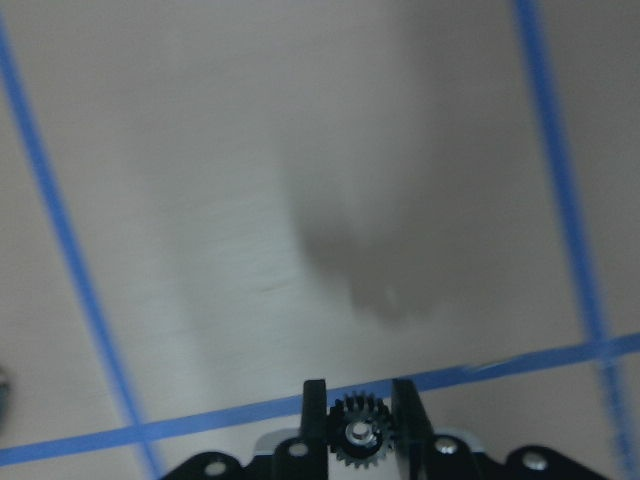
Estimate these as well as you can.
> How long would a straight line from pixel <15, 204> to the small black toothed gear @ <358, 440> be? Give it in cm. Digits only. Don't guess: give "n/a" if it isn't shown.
19.8
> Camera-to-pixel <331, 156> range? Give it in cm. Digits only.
20.9
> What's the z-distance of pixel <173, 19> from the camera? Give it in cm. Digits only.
20.4
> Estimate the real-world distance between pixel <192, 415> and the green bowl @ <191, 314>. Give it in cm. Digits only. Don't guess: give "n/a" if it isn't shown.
n/a
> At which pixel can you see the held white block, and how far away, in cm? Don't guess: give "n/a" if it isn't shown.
n/a
